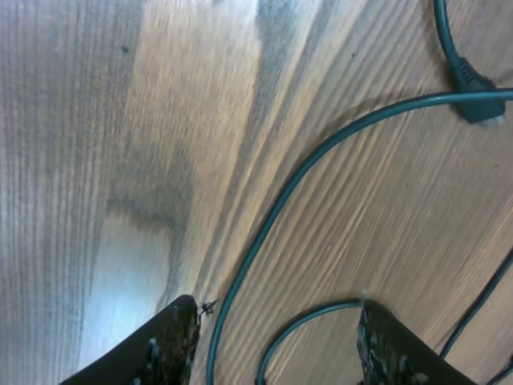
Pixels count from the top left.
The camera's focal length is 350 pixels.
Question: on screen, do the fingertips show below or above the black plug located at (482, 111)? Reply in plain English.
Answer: In the photo, the fingertips are below the black plug located at (482, 111).

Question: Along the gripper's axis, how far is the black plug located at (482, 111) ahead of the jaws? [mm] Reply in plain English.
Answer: Only counting the approach direction, the black plug located at (482, 111) is forward of the fingertip plane by 146 mm.

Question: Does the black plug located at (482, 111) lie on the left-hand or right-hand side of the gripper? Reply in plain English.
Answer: The black plug located at (482, 111) is positioned to the gripper's right.

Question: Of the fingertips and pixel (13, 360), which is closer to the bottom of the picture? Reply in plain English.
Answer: Pixel (13, 360) is nearer the bottom of the picture than the fingertips.

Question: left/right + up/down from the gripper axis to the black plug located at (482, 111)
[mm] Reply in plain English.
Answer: The in-plane displacement from the gripper axis to the black plug located at (482, 111) amounts to 126 mm to the right and 23 mm up.

